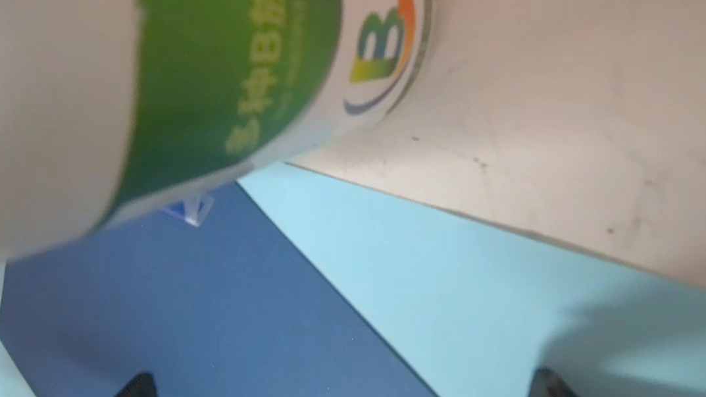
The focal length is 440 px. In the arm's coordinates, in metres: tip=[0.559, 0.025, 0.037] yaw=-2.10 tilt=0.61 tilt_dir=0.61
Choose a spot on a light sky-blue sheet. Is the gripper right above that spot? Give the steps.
Light sky-blue sheet: at (473, 292)
Spot straight below the gripper: (399, 321)
Offset right in the picture ≈ 0.018 m
Offset up in the picture ≈ 0.014 m
Picture right, in the arm's axes = (cos(yaw), sin(yaw)) = (cos(-2.10), sin(-2.10)) = (-0.505, -0.863)
Picture up, in the arm's axes = (-sin(yaw), cos(yaw)) = (0.863, -0.505)
Move = offset right * picture right + offset up * picture up = 0.018 * (-0.505, -0.863) + 0.014 * (0.863, -0.505) = (0.003, -0.023) m
Target = tip + move = (0.559, 0.025) + (0.003, -0.023) = (0.562, 0.002) m
Distance to move = sqrt(0.003^2 + (-0.023)^2) = 0.023 m
Lined up (within 0.02 m)? 0.023 >= 0.02, so no
